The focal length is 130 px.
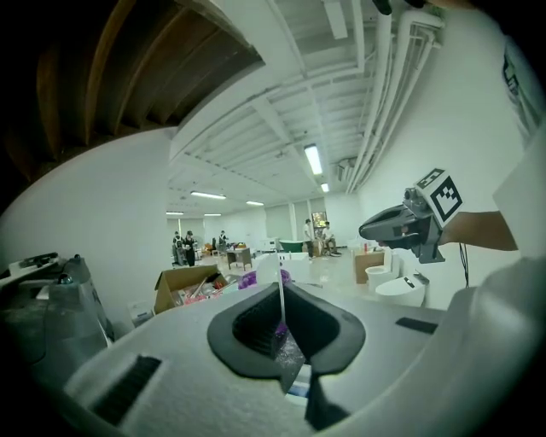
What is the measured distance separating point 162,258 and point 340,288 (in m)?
3.017

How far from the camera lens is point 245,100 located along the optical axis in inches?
37.74

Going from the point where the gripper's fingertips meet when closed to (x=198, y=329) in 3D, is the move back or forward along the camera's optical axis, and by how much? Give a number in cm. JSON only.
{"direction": "back", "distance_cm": 6.6}

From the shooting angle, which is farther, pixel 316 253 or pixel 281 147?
pixel 316 253

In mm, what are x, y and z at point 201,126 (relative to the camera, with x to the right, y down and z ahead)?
(-870, -1055, 1164)

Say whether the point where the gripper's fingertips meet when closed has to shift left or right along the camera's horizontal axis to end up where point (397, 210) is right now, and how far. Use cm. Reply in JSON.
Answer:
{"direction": "right", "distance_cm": 23.2}

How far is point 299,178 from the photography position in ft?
13.108

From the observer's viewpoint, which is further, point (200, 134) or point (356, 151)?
point (356, 151)

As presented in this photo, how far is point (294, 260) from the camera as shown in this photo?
3.053 m

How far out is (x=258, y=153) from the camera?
7.786 ft

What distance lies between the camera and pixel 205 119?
3.538 feet

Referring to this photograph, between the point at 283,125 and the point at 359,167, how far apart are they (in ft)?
7.111

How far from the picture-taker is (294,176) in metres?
3.748

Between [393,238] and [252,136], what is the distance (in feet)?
7.290

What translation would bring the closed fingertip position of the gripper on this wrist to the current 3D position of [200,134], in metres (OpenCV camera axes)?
(-0.949, -1.088, 1.166)

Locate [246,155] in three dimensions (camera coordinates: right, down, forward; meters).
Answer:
(-0.633, -1.262, 2.390)

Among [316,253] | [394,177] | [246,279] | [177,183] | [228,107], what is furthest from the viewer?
[316,253]

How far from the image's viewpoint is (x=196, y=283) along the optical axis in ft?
3.126

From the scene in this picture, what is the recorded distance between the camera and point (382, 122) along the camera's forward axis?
1109 millimetres

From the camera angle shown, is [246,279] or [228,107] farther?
[228,107]

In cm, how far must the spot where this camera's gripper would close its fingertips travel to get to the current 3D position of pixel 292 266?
320.1

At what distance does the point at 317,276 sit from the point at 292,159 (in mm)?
3004

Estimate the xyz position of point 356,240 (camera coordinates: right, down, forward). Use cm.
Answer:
(295.0, 81.3, 439.5)

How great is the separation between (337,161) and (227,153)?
2553 millimetres

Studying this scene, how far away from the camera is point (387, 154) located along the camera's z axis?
177.1 centimetres

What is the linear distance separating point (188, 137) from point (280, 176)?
2.707 meters

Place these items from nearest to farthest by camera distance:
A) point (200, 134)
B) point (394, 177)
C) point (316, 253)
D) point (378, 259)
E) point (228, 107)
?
point (228, 107) → point (200, 134) → point (394, 177) → point (378, 259) → point (316, 253)
